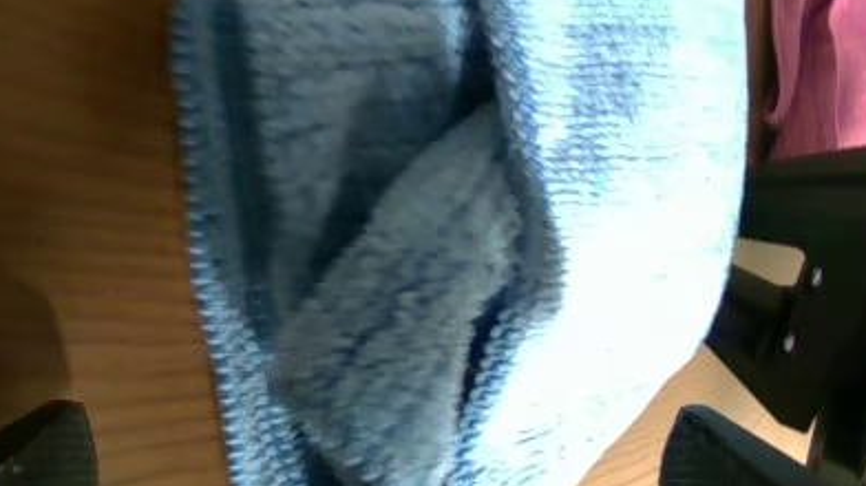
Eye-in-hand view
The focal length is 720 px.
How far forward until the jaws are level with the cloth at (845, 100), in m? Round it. 0.29 m
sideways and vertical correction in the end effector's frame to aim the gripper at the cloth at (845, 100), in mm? 250 mm to the right; 52 mm down
